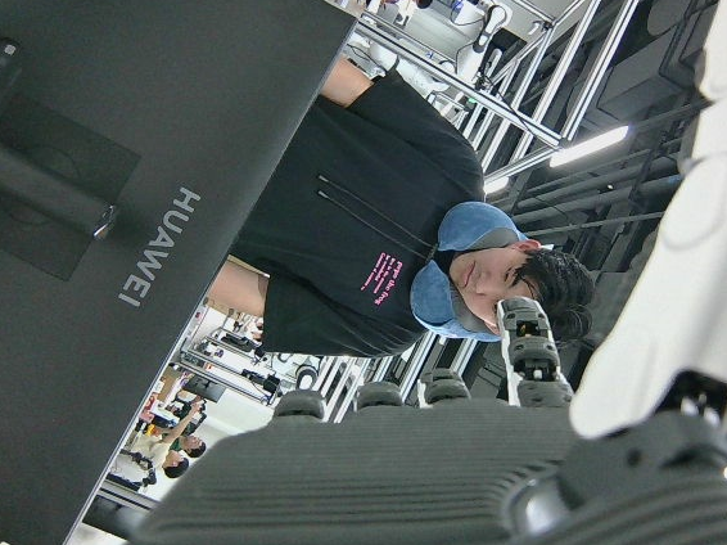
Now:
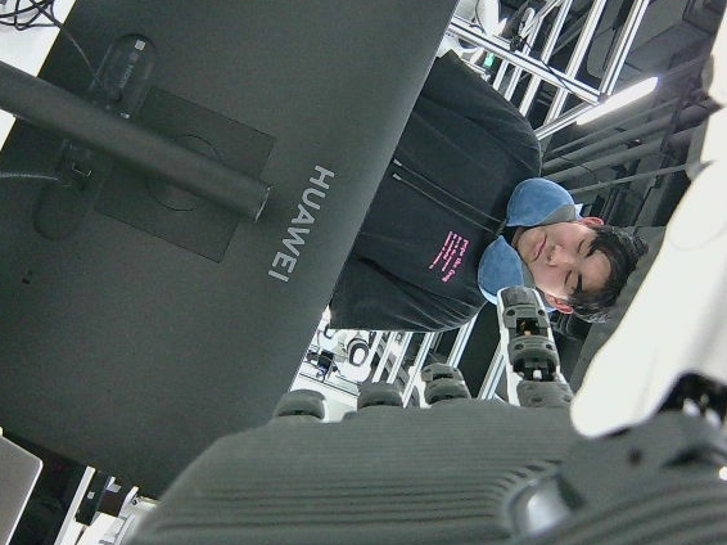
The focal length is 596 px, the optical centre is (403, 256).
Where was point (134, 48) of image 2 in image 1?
[3, 52]
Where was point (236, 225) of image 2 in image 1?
[87, 245]
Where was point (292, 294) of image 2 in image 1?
[145, 320]
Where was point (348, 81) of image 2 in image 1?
[225, 102]
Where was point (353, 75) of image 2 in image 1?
[231, 96]
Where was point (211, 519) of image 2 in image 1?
on the gripper
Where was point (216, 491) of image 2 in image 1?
on the gripper
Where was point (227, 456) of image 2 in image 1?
on the gripper
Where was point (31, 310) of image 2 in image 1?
out of view
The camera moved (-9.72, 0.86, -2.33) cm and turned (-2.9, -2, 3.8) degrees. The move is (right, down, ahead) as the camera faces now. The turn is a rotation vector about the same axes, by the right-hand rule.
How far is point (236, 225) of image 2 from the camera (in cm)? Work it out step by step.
Match in image 1: (87, 245)
Lens distortion: small
Corrected for the turn = (87, 245) rotated by (2.9, 2, -3.8) degrees = (112, 235)
Disparity in x = 112 − 236 = -124 px
Pixels from centre = 112 − 403 = -291 px
Depth = (focal length × move right − pixels from centre × move ahead) ÷ disparity = (596 × (-9.72) − (-291) × (-2.33)) ÷ (-124) = (-5793.12 − 678.03) ÷ (-124) = -6471.15 ÷ (-124) = 52.2 cm
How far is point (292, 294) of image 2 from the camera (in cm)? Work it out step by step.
Match in image 1: (145, 320)
Lens distortion: small
Corrected for the turn = (145, 320) rotated by (2.9, 2, -3.8) degrees = (174, 305)
Disparity in x = 174 − 292 = -118 px
Pixels from centre = 174 − 403 = -229 px
Depth = (focal length × move right − pixels from centre × move ahead) ÷ disparity = (596 × (-9.72) − (-229) × (-2.33)) ÷ (-118) = (-5793.12 − 533.57) ÷ (-118) = -6326.69 ÷ (-118) = 53.6 cm
